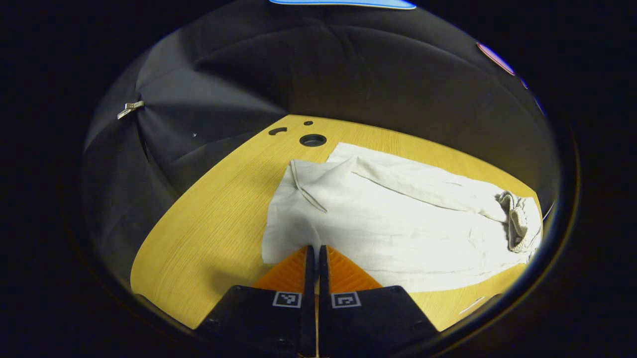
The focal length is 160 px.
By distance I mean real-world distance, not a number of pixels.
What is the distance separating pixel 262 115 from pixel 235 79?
6.60 inches

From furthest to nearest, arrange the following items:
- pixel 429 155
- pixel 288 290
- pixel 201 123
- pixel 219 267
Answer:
pixel 201 123 > pixel 429 155 > pixel 219 267 > pixel 288 290

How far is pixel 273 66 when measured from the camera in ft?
0.91

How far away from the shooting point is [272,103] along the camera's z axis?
39.5cm

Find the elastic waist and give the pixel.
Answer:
[517,221]

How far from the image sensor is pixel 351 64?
0.23m

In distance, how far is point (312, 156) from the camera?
10.82 inches

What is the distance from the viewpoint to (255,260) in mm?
142

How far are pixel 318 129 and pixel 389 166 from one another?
200 millimetres

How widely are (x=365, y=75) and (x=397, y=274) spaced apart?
37.8 centimetres

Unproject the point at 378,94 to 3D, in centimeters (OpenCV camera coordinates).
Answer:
(13.2, -21.8, 27.9)

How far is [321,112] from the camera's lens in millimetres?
385

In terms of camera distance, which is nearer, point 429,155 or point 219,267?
point 219,267

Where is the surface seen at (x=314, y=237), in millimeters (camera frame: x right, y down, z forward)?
(-3, 63, 151)

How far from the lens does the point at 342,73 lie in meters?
0.26

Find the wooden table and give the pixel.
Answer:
(209, 209)

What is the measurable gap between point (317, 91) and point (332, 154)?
0.660 ft

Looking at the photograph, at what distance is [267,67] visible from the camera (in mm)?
281

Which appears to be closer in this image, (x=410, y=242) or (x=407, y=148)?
(x=410, y=242)
